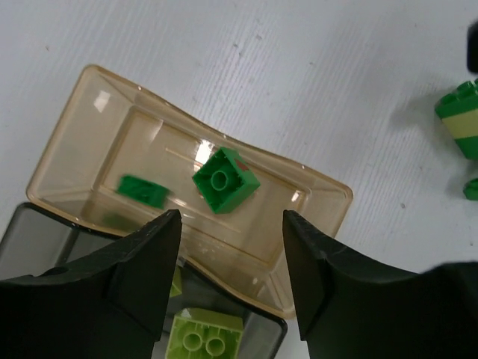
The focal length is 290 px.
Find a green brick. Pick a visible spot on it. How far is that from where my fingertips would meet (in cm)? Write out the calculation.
Where the fingertips would meet: pixel (229, 215), depth ≈ 14.9 cm
Green brick: pixel (225, 181), depth ≈ 18.9 cm
Ahead = object depth − fingertip depth = 18.9 − 14.9 = 4.0 cm
Right of the fingertips ≈ -0.4 cm
Down from the fingertips ≈ -1.8 cm
Distance = √(ahead² + right² + down²) = √(4.0² + (-0.4)² + (-1.8)²) = 4.4 cm
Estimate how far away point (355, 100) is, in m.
0.222
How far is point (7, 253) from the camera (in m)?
0.156
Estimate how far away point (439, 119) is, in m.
0.225
